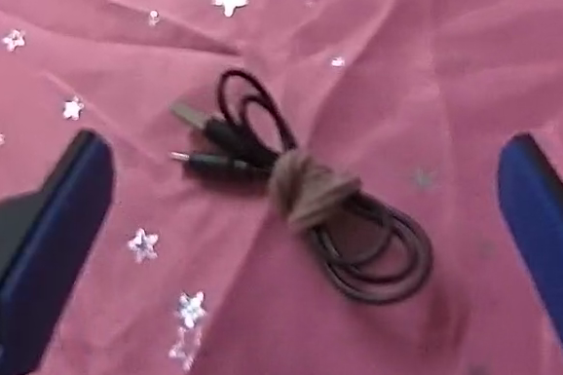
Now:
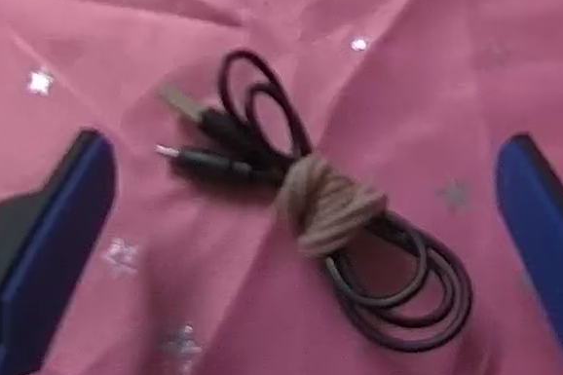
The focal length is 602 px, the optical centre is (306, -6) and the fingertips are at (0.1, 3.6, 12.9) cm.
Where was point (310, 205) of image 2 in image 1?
[295, 189]
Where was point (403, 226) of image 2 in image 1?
[374, 203]
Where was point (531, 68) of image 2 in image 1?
[489, 72]
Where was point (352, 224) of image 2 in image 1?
[329, 202]
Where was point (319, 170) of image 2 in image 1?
[300, 161]
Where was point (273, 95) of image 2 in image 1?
[262, 104]
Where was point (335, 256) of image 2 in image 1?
[317, 230]
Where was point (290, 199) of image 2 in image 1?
[278, 185]
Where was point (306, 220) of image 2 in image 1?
[293, 202]
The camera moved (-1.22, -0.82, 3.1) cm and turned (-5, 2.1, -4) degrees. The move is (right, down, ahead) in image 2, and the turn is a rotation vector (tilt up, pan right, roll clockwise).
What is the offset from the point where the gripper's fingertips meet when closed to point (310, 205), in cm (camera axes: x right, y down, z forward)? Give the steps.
In image 1: (295, 189)
Lens distortion: small
With the camera's turn undone = (295, 189) rotated by (5, -2.1, 4) degrees = (262, 131)
Parallax in y = 131 − 205 = -74 px
Pixels from centre = 131 − (-6) = 137 px
Depth = (focal length × move down − pixels from centre × move ahead) ÷ parallax = (602 × (-0.82) − 137 × 3.1) ÷ (-74) = (-493.64 − 424.7) ÷ (-74) = -918.34 ÷ (-74) = 12.4 cm
Right of the camera ≈ 0.1 cm
Down from the camera ≈ 4.5 cm
From the fingertips = (right, down, depth) − fingertips = (0.1, 4.5, 12.4) − (0.1, 3.6, 12.9) = (0.0, 0.9, -0.5) cm
Between the fingers? yes
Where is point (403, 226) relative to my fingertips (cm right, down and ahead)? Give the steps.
In image 1: (374, 203)
Lens distortion: noticeable, but triangulation still works here
With the camera's turn undone = (374, 203) rotated by (5, -2.1, 4) degrees = (338, 149)
Parallax in y = 149 − 226 = -77 px
Pixels from centre = 149 − (-6) = 155 px
Depth = (focal length × move down − pixels from centre × move ahead) ÷ parallax = (602 × (-0.82) − 155 × 3.1) ÷ (-77) = (-493.64 − 480.5) ÷ (-77) = -974.14 ÷ (-77) = 12.7 cm
Right of the camera ≈ 2.2 cm
Down from the camera ≈ 5.2 cm
From the fingertips = (right, down, depth) − fingertips = (2.2, 5.2, 12.7) − (0.1, 3.6, 12.9) = (2.1, 1.6, -0.2) cm
Between the fingers? maybe
